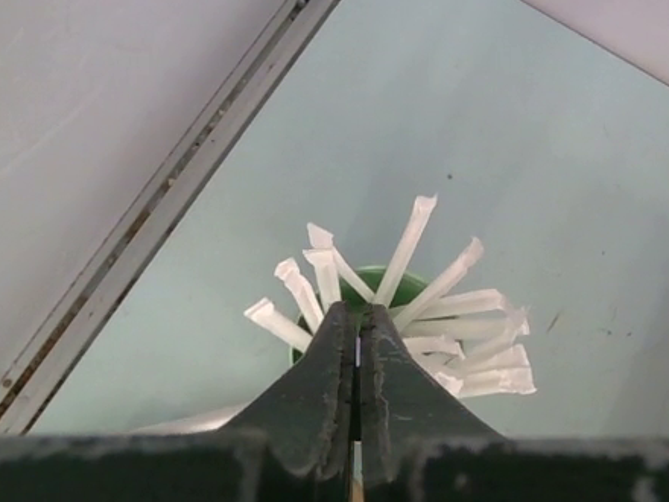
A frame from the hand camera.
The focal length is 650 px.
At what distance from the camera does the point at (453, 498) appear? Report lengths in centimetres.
Around 3.2 cm.
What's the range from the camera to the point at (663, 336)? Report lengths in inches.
Around 21.9 in.
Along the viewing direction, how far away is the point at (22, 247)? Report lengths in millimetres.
Around 487 mm.
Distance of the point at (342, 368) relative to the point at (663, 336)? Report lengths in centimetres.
Around 53.7 cm.
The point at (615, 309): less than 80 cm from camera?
Yes.
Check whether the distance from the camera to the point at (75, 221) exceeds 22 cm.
Yes.
